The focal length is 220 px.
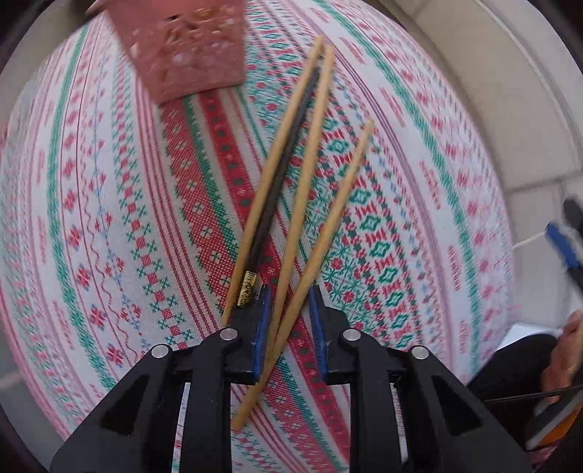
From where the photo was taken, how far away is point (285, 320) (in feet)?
0.376

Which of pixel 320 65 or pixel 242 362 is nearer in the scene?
pixel 242 362

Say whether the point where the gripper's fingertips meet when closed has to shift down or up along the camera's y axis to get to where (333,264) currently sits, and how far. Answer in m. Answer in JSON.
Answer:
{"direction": "up", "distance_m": 0.020}

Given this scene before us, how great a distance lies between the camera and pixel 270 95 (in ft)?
0.403

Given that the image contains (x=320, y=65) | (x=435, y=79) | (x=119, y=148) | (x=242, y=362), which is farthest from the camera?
(x=435, y=79)

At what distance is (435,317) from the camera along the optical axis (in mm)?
134

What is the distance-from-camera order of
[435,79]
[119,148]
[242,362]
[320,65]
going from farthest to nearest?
[435,79] > [320,65] > [119,148] > [242,362]

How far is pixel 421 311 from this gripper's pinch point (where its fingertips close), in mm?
91

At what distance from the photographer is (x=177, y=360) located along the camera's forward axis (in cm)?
6.2

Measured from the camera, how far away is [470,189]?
0.490 feet

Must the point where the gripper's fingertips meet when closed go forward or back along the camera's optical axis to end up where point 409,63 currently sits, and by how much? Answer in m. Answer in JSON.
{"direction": "forward", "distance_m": 0.021}

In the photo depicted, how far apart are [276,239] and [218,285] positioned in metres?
0.039

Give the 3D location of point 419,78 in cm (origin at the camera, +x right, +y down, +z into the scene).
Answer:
(12.5, -15.6, 15.1)

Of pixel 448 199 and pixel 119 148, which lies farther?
pixel 448 199

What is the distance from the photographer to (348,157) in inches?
5.08

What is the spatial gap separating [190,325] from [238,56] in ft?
0.476

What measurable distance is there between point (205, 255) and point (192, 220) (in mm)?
20

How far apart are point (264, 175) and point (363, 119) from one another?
81 mm

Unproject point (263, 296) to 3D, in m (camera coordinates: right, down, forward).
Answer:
(-0.013, 0.027, 0.102)

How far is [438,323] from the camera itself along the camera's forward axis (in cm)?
13.4

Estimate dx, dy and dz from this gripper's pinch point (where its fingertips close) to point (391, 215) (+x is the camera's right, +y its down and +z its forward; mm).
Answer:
(63, -49, 0)

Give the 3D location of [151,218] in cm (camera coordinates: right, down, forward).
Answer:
(-7.7, -1.1, 10.7)

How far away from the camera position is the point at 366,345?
70mm

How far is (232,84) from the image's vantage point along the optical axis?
112 millimetres

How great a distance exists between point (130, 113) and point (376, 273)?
194 millimetres

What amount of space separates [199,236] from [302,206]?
0.186 feet

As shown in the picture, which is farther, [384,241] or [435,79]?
[435,79]
